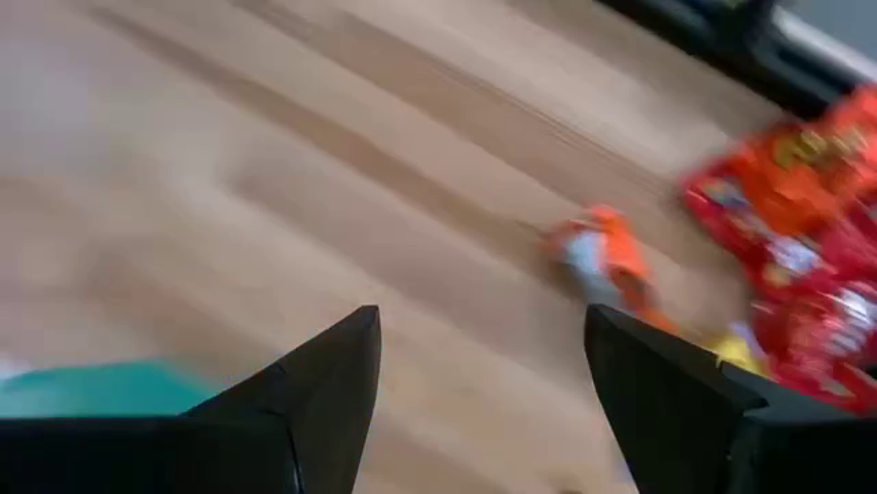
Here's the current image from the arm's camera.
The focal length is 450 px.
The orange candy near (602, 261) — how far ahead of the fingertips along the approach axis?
10.4 centimeters
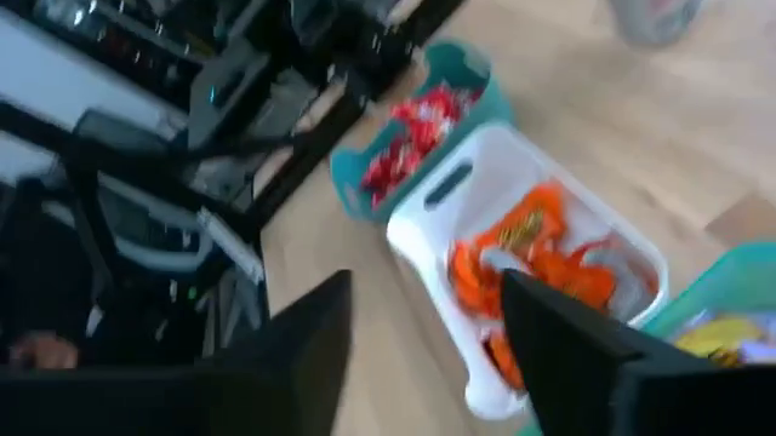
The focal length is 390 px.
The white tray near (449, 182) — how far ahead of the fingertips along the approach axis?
25.2 centimeters
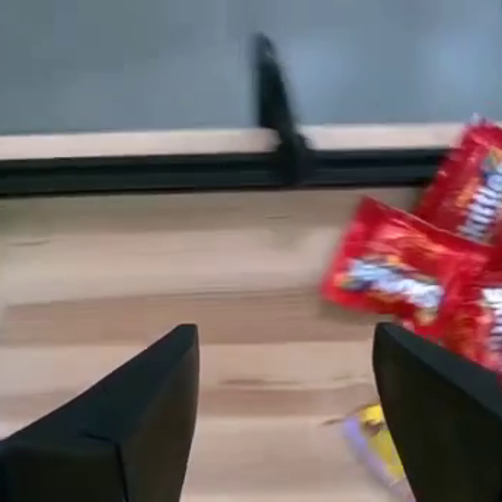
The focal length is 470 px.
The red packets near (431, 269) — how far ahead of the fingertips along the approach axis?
16.3 centimeters
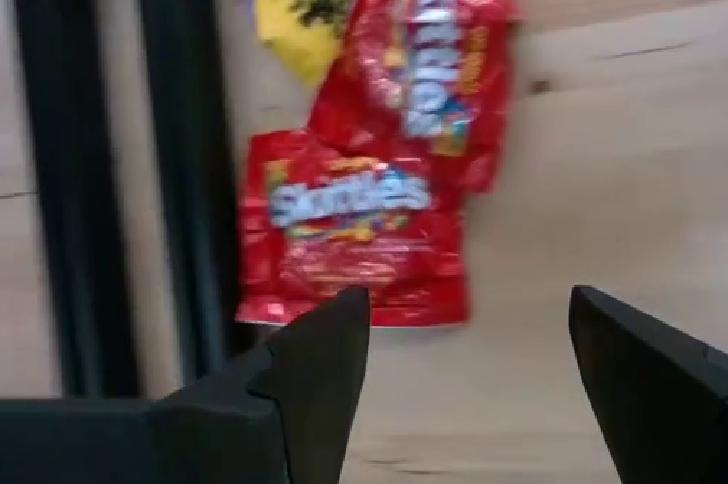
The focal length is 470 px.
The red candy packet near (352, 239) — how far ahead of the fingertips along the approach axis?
4.5 centimeters
